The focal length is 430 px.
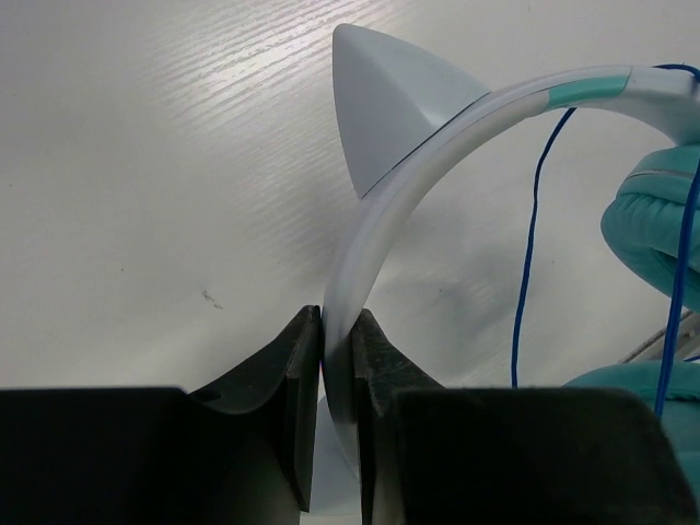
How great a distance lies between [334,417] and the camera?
127 millimetres

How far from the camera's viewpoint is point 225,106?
21.2cm

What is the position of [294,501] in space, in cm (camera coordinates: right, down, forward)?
(-1.2, 4.7, 8.5)

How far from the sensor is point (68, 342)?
206 millimetres

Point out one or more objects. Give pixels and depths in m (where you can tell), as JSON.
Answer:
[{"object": "thin blue cable", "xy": [529, 252]}, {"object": "pale headband", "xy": [410, 175], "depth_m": 0.116}]

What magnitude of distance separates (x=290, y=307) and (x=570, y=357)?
193 millimetres

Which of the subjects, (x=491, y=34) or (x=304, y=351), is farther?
(x=491, y=34)

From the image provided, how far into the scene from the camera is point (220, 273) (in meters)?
0.222

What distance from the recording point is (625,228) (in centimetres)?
14.5

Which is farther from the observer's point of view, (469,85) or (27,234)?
(27,234)

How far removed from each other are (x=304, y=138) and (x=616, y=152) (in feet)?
0.670

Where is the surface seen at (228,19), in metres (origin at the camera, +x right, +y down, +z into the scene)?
(-0.061, -0.122, 0.207)

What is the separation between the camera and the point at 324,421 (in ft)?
0.486

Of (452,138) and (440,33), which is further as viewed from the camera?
(440,33)

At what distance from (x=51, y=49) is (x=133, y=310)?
12.3 cm

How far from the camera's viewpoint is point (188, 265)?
217 mm

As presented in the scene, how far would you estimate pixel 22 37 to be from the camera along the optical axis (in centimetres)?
18.6

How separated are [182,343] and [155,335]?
0.53 inches
